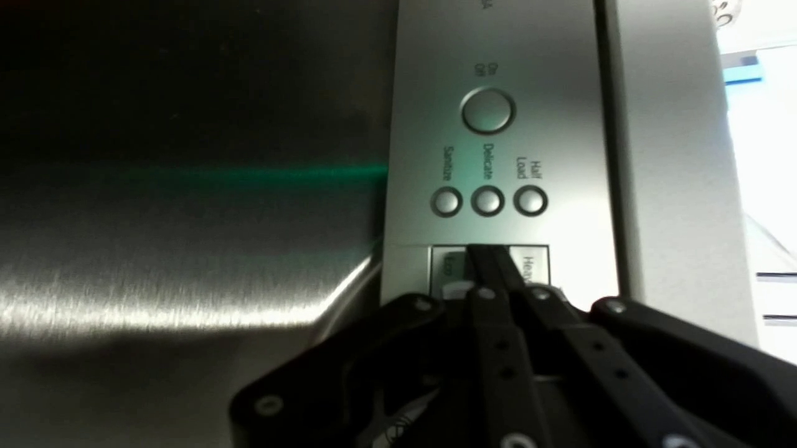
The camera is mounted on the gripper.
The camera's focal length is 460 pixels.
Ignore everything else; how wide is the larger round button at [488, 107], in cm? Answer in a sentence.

A gripper closing on the larger round button at [488, 107] needs an opening of about 2.1 centimetres.

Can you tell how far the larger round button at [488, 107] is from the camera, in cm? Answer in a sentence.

The camera's distance to the larger round button at [488, 107] comes out to 19.7 centimetres.

